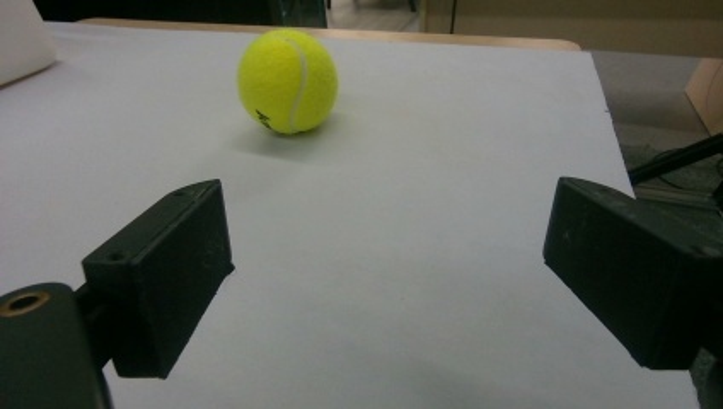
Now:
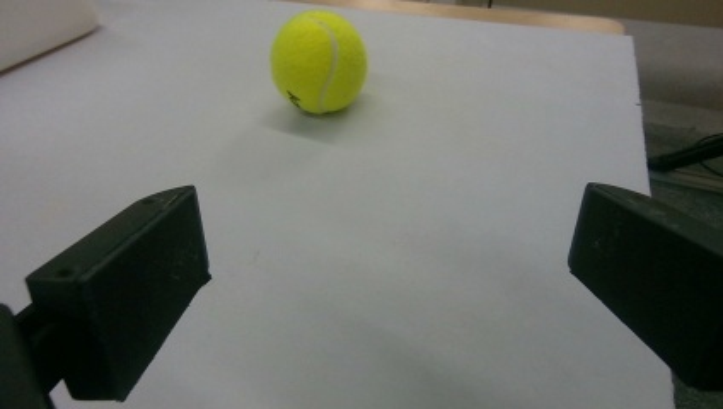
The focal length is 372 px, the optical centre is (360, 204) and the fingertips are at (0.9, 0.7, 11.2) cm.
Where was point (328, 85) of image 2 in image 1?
[299, 102]
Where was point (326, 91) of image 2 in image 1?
[297, 108]
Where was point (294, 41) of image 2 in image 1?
[261, 58]
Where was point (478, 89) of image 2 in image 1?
[450, 104]
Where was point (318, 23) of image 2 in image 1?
[285, 40]
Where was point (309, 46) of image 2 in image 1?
[277, 62]
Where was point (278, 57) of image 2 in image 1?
[245, 76]
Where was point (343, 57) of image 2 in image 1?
[313, 72]
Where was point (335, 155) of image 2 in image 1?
[310, 173]
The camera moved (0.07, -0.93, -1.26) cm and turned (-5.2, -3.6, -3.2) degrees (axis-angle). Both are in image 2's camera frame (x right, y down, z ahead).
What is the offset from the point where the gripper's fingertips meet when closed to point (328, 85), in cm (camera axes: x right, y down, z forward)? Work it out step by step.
Same point in image 1: (299, 102)
Lens distortion: small
With the camera's turn undone = (299, 102) rotated by (5.2, 3.6, 3.2) degrees = (328, 63)
Parallax in y = 63 - 85 = -22 px
Pixels from centre = 63 - 204 = -141 px
Depth = (focal length × move down - pixels from centre × move ahead) / parallax = (372 × (-0.93) - (-141) × (-1.26)) / (-22) = (-345.96 - 177.66) / (-22) = -523.62 / (-22) = 23.8 cm
Right of the camera = (x - centre x) × depth / focal length = (328 - 360) × 23.8 / 372 = -2.0 cm
Down from the camera = (y - centre y) × depth / focal length = (85 - 204) × 23.8 / 372 = -7.6 cm
From the fingertips = (right, down, depth) - fingertips = (-2.0, -7.6, 23.8) - (0.9, 0.7, 11.2) = (-2.9, -8.3, 12.6) cm
Would closing now pinch that exact spot? no
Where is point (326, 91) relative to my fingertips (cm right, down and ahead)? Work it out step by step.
Same point in image 1: (297, 108)
Lens distortion: small
With the camera's turn undone = (297, 108) rotated by (5.2, 3.6, 3.2) degrees = (326, 69)
Parallax in y = 69 - 91 = -22 px
Pixels from centre = 69 - 204 = -135 px
Depth = (focal length × move down - pixels from centre × move ahead) / parallax = (372 × (-0.93) - (-135) × (-1.26)) / (-22) = (-345.96 - 170.1) / (-22) = -516.06 / (-22) = 23.5 cm
Right of the camera = (x - centre x) × depth / focal length = (326 - 360) × 23.5 / 372 = -2.1 cm
Down from the camera = (y - centre y) × depth / focal length = (91 - 204) × 23.5 / 372 = -7.1 cm
From the fingertips = (right, down, depth) - fingertips = (-2.1, -7.1, 23.5) - (0.9, 0.7, 11.2) = (-3.0, -7.8, 12.3) cm
Would closing now pinch that exact spot? no
